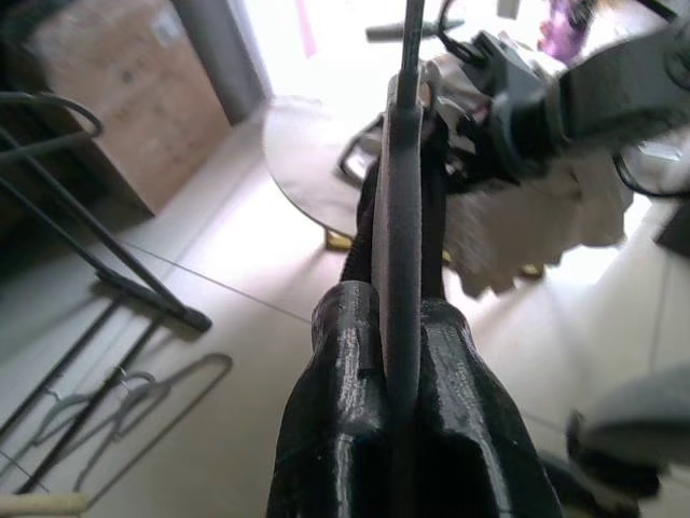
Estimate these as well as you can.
From the lens, point (295, 183) is about 0.64 metres away.
The straight-line distance between point (248, 318) and point (522, 177) is 0.81 metres.
The distance from the camera to point (248, 318) is 1.00 metres.
